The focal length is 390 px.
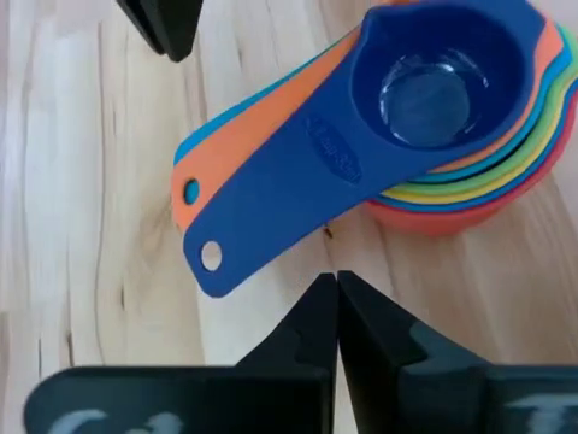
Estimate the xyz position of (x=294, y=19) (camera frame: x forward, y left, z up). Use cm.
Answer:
(22.3, -0.3, 11.2)

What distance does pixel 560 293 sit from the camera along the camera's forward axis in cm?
15.3

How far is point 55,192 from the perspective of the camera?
241mm

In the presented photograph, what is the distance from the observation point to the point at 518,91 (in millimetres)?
111

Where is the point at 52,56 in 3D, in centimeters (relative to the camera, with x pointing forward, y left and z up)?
(27.3, 16.4, 11.2)

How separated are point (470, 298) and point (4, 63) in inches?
13.43

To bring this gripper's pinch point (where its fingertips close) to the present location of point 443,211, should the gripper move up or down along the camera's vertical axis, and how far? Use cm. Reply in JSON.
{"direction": "up", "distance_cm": 2.2}

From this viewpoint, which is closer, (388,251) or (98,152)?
(388,251)

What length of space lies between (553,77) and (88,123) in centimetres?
24.6

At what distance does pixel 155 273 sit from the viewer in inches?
8.19

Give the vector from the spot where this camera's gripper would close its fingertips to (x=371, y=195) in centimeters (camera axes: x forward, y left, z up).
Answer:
(0.6, -1.2, 2.6)

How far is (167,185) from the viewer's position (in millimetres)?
219

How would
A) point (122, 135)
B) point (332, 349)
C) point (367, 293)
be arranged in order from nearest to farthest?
point (332, 349) → point (367, 293) → point (122, 135)

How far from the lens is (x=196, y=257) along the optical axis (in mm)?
136

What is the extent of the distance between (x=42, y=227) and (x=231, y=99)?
13.9 centimetres

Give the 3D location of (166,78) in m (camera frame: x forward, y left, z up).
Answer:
(0.239, 0.074, 0.084)

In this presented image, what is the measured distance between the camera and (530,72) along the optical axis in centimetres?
11.1

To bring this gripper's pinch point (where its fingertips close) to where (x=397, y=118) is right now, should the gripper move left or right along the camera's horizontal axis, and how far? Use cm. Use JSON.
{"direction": "right", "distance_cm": 2.3}

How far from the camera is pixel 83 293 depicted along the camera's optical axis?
0.22 m

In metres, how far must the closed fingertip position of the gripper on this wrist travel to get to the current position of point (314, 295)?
0.02

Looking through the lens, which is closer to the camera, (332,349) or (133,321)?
(332,349)

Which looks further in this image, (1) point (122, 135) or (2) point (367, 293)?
(1) point (122, 135)

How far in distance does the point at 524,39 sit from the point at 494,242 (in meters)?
0.08

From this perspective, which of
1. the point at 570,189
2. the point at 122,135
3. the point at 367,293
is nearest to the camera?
the point at 367,293

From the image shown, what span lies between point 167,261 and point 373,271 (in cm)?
10.7

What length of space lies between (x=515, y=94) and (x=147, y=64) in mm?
214

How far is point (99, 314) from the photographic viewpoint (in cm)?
21.2
